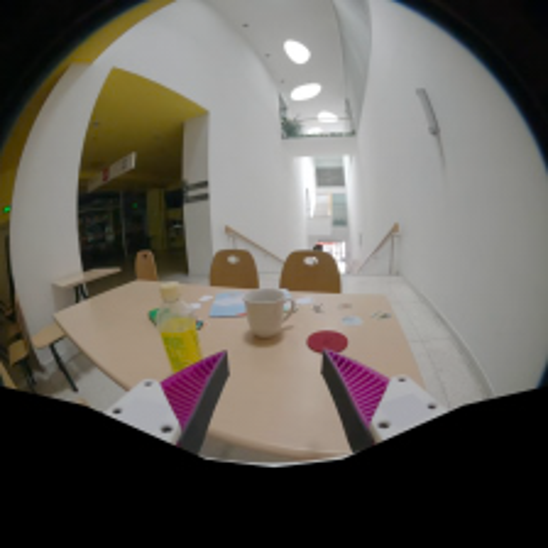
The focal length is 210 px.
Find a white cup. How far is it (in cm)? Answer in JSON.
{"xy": [265, 307], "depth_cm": 42.8}
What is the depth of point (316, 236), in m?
8.68
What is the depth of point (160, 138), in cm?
352.4
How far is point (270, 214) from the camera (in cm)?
593.9
